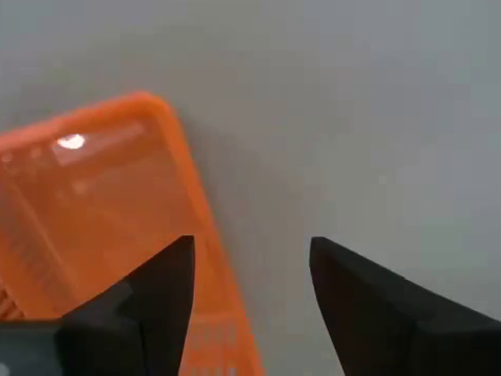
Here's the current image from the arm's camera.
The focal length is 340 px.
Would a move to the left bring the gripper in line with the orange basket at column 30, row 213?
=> Yes
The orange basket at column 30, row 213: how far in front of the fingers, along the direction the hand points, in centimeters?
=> 7.4 centimeters
